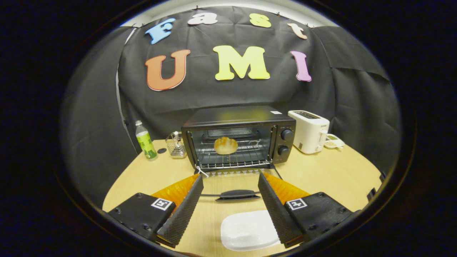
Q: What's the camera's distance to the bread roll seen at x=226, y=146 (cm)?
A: Approx. 34.0 cm
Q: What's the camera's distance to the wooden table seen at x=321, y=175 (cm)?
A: Approx. 26.9 cm
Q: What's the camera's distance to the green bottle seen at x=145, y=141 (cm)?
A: Approx. 36.3 cm
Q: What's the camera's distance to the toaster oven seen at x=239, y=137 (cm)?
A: Approx. 49.5 cm
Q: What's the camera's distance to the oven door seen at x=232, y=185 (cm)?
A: Approx. 29.6 cm
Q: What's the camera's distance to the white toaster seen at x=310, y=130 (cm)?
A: Approx. 35.7 cm
